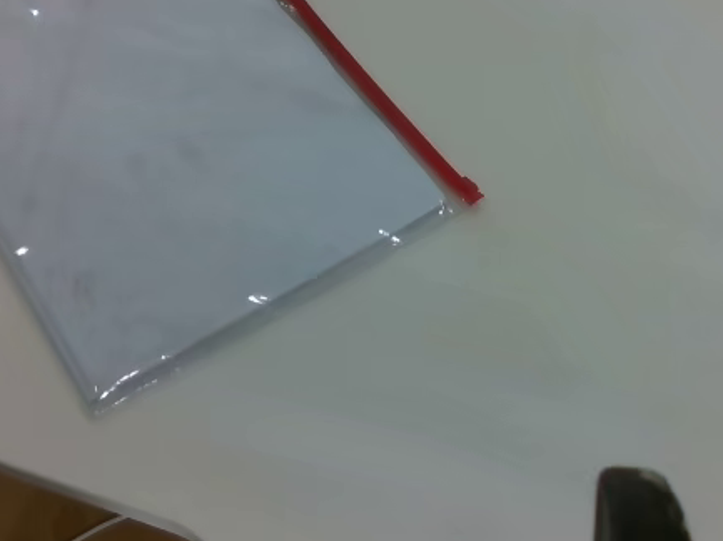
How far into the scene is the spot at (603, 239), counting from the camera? 55.4 centimetres
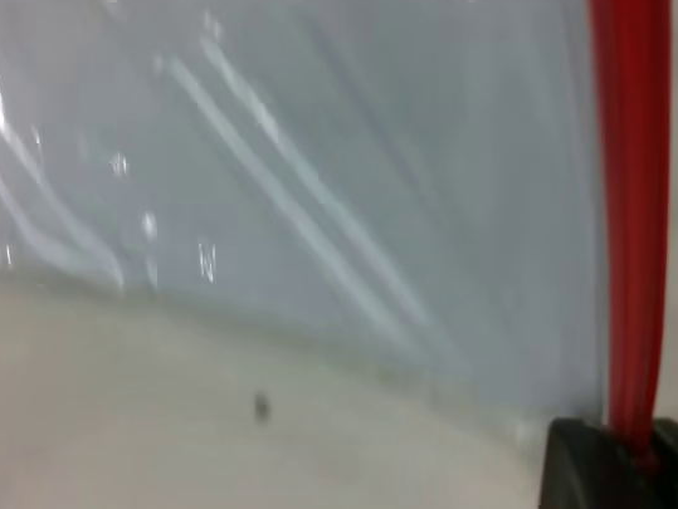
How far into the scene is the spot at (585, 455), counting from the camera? 11.2 centimetres
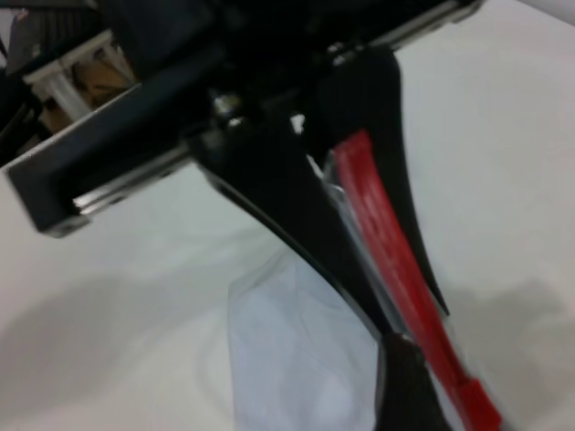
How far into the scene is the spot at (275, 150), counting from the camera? 14.6 centimetres
